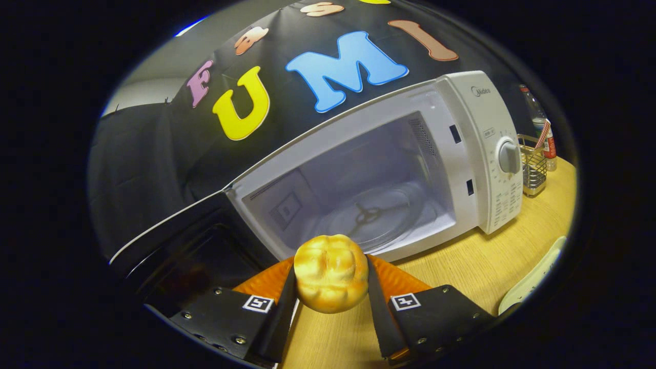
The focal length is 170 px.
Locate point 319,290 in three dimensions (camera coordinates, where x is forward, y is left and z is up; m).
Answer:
(0.094, 0.009, -0.077)

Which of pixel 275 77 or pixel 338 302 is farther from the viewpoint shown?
pixel 275 77

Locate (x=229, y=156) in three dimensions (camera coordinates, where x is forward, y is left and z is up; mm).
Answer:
(590, 424, 166)

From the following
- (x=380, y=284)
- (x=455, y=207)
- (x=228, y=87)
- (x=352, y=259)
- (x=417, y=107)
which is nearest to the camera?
(x=380, y=284)

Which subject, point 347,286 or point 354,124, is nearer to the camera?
point 347,286

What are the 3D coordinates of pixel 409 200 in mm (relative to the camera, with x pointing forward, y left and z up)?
(310, -153, -21)

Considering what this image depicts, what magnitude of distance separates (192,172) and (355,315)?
98.3cm

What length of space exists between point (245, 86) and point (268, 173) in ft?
1.95

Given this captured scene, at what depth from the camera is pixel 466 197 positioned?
0.539 ft

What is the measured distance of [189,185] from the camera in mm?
702

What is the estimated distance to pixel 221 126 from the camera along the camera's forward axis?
559 millimetres

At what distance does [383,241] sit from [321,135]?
0.19m

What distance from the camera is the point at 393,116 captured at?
0.15m

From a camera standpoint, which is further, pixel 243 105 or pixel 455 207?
pixel 243 105

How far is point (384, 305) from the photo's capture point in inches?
2.48

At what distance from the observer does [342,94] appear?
1.396 feet

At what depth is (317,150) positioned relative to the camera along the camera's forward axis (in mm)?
184

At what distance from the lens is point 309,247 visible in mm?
122

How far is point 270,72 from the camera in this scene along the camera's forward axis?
442 mm

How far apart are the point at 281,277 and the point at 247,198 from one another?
0.19 m

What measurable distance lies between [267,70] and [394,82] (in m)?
0.46

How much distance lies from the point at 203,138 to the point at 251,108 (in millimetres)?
335

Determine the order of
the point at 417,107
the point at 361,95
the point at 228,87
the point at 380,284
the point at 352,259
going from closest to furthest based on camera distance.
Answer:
the point at 380,284 < the point at 352,259 < the point at 417,107 < the point at 361,95 < the point at 228,87
